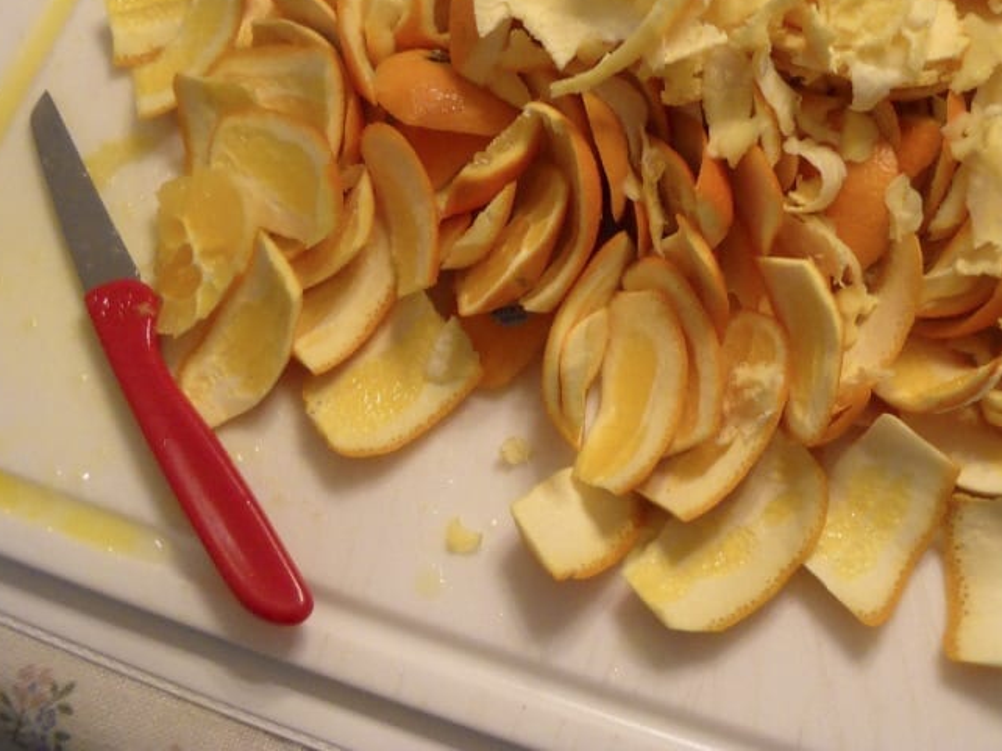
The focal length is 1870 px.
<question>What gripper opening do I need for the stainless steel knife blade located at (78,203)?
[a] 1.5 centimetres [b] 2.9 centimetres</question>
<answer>[a]</answer>
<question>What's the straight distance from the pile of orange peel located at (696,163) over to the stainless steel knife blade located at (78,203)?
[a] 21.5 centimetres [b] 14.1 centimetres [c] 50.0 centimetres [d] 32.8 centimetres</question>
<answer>[a]</answer>
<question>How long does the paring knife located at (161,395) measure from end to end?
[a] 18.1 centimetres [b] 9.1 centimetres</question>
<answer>[a]</answer>
